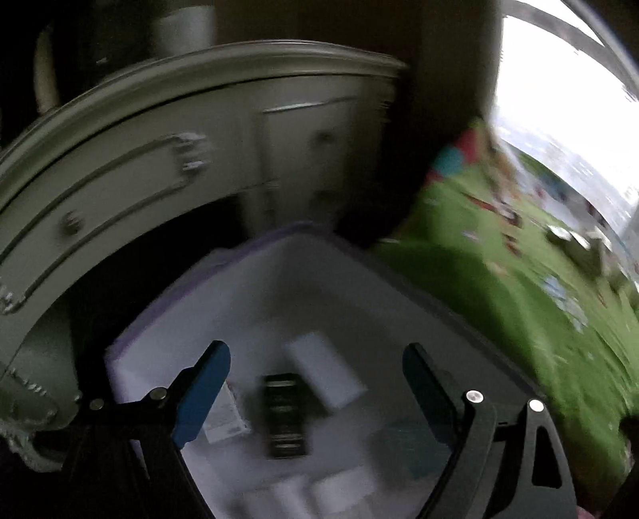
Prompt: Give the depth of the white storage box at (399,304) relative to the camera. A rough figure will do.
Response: I'd estimate 21 cm.

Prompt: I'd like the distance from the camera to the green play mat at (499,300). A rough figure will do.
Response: Somewhere near 17 cm.

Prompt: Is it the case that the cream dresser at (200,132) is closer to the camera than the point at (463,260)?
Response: no

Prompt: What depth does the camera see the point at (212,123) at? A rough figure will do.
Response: The depth is 22 cm.

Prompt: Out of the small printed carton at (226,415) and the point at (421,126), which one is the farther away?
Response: The point at (421,126).

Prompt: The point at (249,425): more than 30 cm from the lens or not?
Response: no

